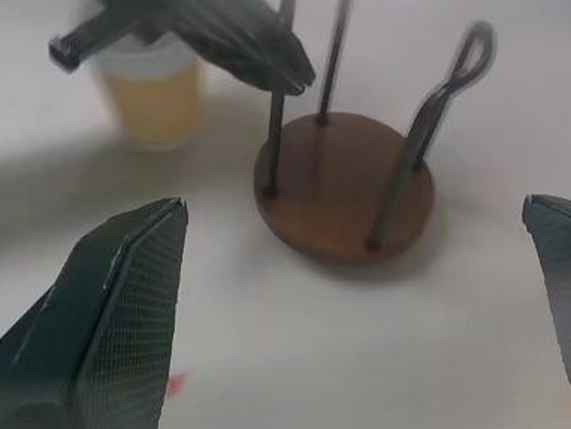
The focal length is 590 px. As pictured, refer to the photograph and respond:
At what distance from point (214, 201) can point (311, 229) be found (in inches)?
2.39

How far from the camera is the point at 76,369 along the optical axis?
2.46 inches

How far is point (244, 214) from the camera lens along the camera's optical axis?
345mm

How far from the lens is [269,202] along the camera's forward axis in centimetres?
34.3

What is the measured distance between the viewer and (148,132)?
355 mm

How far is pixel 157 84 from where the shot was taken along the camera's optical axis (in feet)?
1.051

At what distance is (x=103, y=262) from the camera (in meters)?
0.075

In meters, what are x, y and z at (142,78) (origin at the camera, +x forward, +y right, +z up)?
(0.314, -0.077, 0.073)

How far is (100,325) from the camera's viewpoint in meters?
0.067

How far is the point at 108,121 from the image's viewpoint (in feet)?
1.254

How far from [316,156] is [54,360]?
0.308 metres

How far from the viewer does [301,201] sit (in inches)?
13.58

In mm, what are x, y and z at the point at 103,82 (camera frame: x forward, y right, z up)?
(329, -102, 74)

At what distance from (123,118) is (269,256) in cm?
12.0

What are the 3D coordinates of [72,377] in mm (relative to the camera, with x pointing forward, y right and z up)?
(62, -22, -16)
